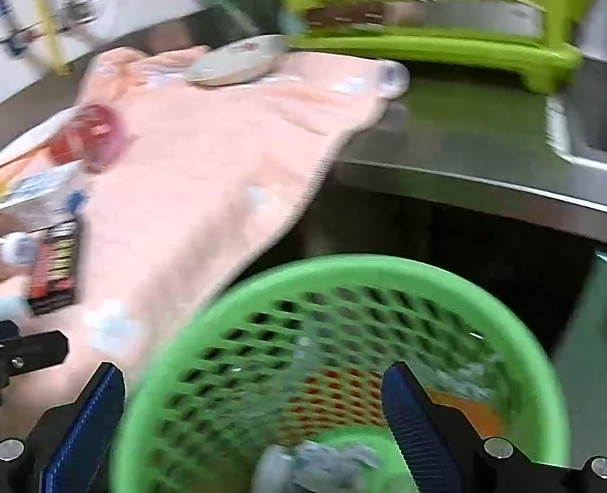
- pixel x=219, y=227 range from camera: 13.3 inches
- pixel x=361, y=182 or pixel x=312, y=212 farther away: pixel x=312, y=212
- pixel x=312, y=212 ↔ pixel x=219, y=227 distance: 6.6 inches
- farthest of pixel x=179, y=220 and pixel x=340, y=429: pixel x=340, y=429
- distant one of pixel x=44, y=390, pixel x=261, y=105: pixel x=261, y=105
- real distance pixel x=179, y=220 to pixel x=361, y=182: 6.6 inches
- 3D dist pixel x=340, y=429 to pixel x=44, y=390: 12.0 inches
